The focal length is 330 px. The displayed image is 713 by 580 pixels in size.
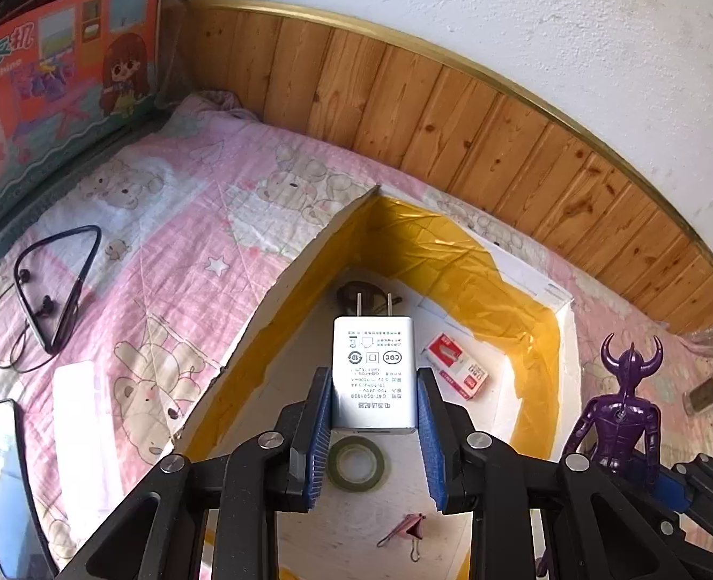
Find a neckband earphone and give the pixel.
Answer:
(65, 322)

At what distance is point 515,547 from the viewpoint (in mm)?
42

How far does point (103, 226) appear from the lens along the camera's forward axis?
0.32m

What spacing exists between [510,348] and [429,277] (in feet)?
0.42

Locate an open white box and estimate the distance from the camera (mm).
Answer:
(564, 366), 241 mm

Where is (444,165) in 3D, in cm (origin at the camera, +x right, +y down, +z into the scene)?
(14.7, -21.0, 51.7)

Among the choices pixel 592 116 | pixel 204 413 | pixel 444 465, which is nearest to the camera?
pixel 444 465

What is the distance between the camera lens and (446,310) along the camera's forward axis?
0.36m

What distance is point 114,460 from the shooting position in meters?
0.19

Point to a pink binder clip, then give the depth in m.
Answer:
[403,529], 0.199 m

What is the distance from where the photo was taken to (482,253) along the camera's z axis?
293 millimetres

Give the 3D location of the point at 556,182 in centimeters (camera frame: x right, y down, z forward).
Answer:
(33.6, -18.3, 46.5)

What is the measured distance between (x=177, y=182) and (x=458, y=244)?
0.37 meters

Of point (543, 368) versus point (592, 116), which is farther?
point (592, 116)

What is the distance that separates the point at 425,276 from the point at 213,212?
265 mm

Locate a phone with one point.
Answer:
(7,489)

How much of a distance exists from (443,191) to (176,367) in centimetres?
49.1

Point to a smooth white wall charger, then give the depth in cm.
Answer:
(374,374), 11.3 cm

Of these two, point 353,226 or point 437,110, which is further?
point 437,110

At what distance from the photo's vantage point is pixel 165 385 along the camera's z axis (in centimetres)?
24.3

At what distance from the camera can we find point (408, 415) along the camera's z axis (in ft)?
0.35

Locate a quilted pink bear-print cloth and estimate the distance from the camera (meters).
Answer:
[173,237], 0.336 meters

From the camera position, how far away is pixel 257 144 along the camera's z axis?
18.65 inches
